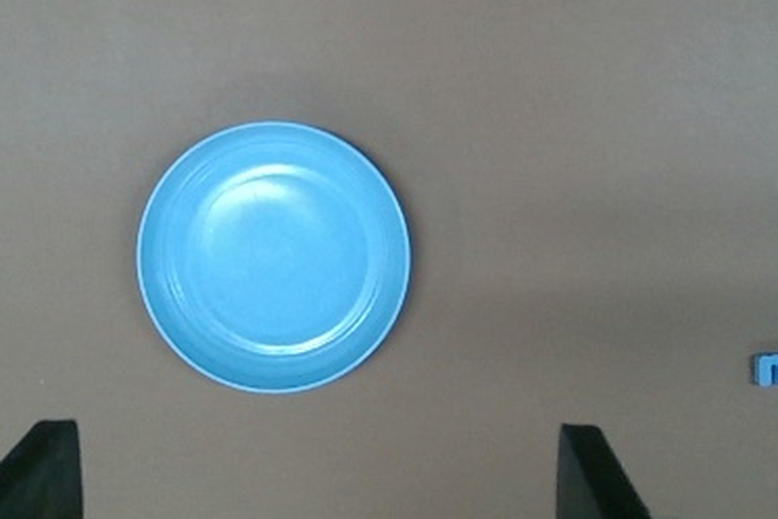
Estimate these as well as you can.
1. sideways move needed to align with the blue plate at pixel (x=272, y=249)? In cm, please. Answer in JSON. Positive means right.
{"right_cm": -6.4}
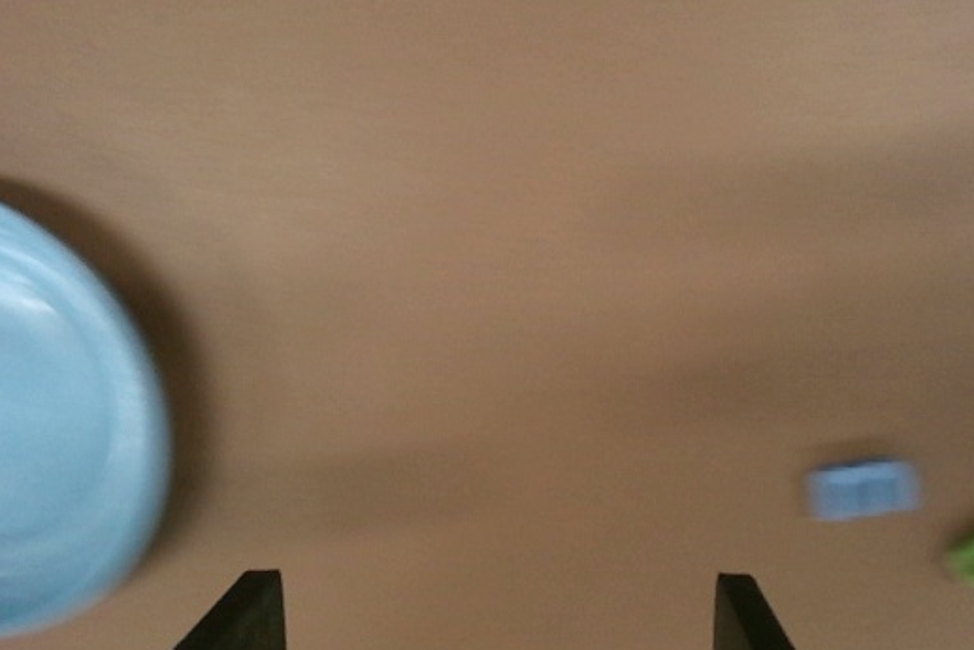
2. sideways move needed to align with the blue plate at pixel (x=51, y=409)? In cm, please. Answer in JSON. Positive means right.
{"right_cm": -20.5}
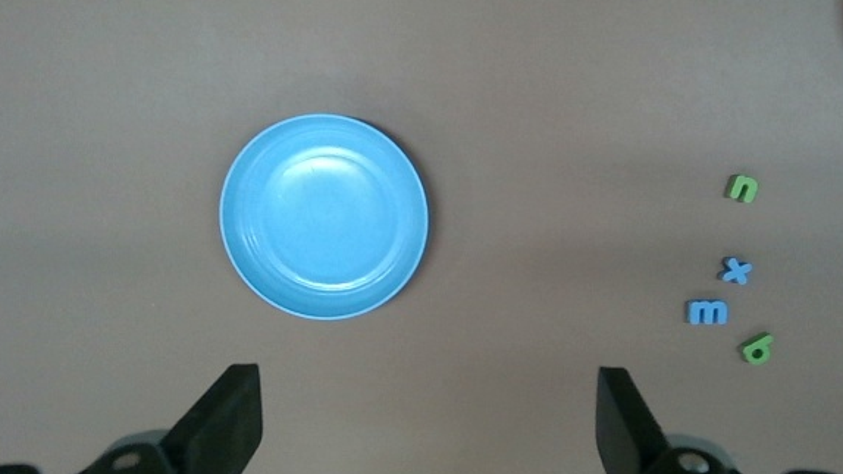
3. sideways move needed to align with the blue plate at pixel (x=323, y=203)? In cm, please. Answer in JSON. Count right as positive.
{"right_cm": -12.9}
